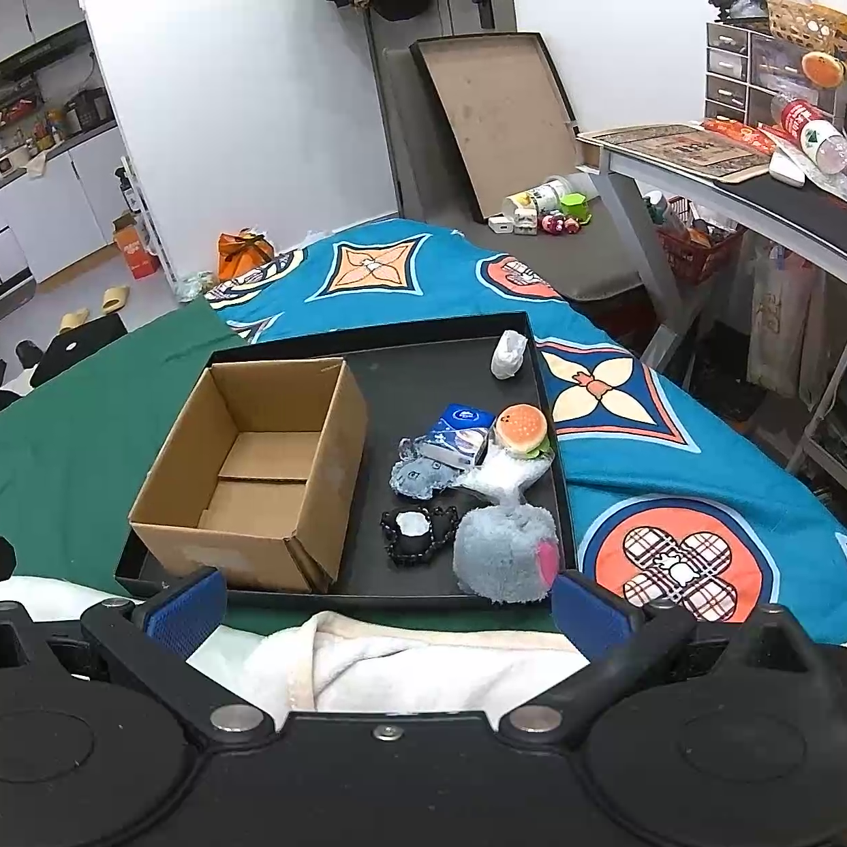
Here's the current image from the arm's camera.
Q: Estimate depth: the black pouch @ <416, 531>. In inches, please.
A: Around 16.6 in.
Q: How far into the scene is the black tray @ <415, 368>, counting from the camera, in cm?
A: Maybe 58.4 cm.
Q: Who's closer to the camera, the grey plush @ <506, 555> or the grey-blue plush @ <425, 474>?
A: It's the grey plush.
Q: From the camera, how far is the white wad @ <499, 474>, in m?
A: I'd say 0.435 m.
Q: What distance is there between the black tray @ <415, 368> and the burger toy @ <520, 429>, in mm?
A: Roughly 170 mm in a straight line.
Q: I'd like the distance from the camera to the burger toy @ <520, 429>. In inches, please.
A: The camera is 18.2 in from the burger toy @ <520, 429>.
